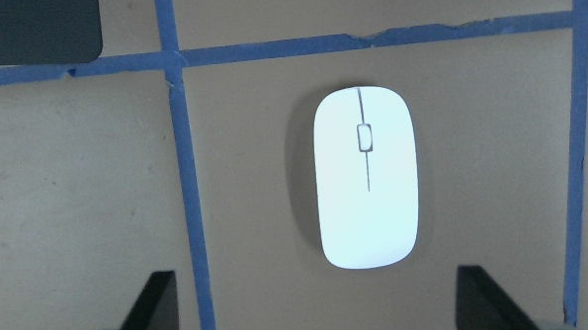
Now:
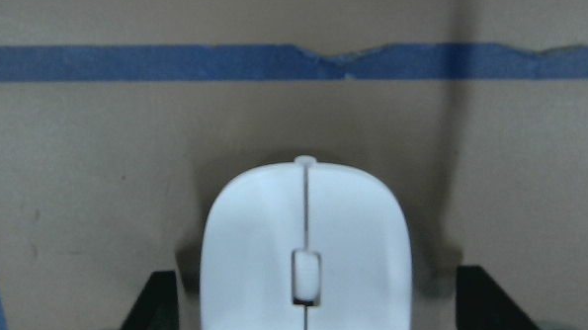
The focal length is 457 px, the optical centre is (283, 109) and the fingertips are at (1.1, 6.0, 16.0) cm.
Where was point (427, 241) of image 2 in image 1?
[417, 124]
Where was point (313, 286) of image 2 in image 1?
[368, 141]
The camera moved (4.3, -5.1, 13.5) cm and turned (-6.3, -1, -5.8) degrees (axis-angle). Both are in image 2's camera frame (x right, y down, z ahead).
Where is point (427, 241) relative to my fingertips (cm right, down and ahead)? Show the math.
Same point in image 1: (417, 124)
Lens distortion: small
Without the rotation = (417, 124) rotated by (6.3, 1, 5.8) degrees = (426, 88)
Disparity in y = 88 - 241 = -153 px
Pixels from centre = 88 - 109 = -21 px
Depth = (focal length * move down - pixels from centre * move ahead) / disparity = (457 * (-5.1) - (-21) * 13.5) / (-153) = (-2330.7 - (-283.5)) / (-153) = -2047.2 / (-153) = 13.4 cm
Right of the camera = (x - centre x) * depth / focal length = (427 - 283) * 13.4 / 457 = 4.2 cm
Down from the camera = (y - centre y) * depth / focal length = (241 - 109) * 13.4 / 457 = 3.9 cm
Offset = (right, down, depth) - fingertips = (4.2, 3.9, 13.4) - (1.1, 6.0, 16.0) = (3.1, -2.1, -2.6) cm
Would the fingertips close on that exact spot? no
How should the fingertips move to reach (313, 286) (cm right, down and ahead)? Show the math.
Same point in image 1: (368, 141)
Lens distortion: small
Without the rotation = (368, 141) rotated by (6.3, 1, 5.8) degrees = (375, 100)
Disparity in y = 100 - 286 = -186 px
Pixels from centre = 100 - 109 = -9 px
Depth = (focal length * move down - pixels from centre * move ahead) / disparity = (457 * (-5.1) - (-9) * 13.5) / (-186) = (-2330.7 - (-121.5)) / (-186) = -2209.2 / (-186) = 11.9 cm
Right of the camera = (x - centre x) * depth / focal length = (313 - 283) * 11.9 / 457 = 0.8 cm
Down from the camera = (y - centre y) * depth / focal length = (286 - 109) * 11.9 / 457 = 4.6 cm
Offset = (right, down, depth) - fingertips = (0.8, 4.6, 11.9) - (1.1, 6.0, 16.0) = (-0.3, -1.4, -4.1) cm
Would the fingertips close on that exact spot? maybe
